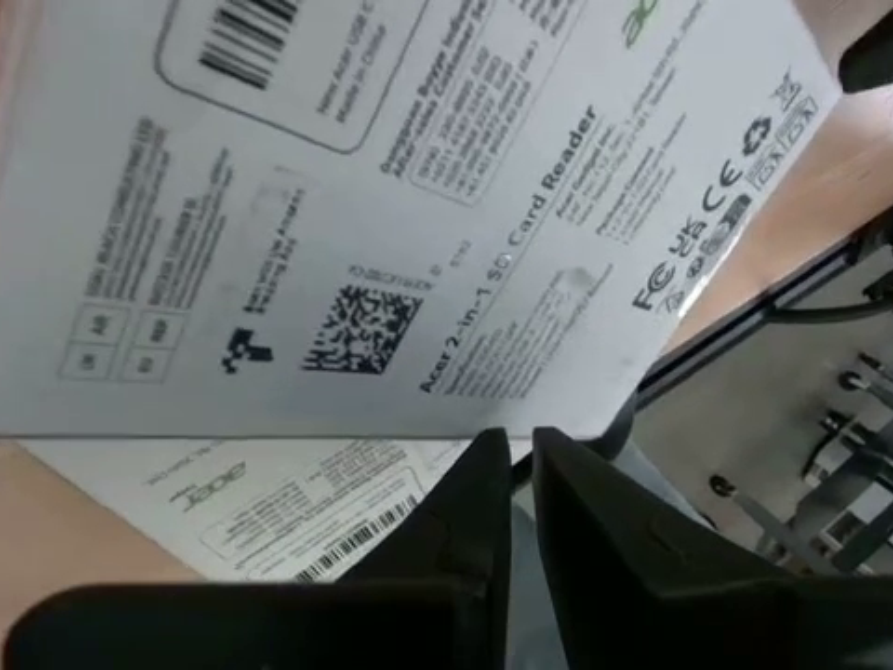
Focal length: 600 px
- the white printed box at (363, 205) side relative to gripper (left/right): left
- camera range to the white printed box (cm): 6
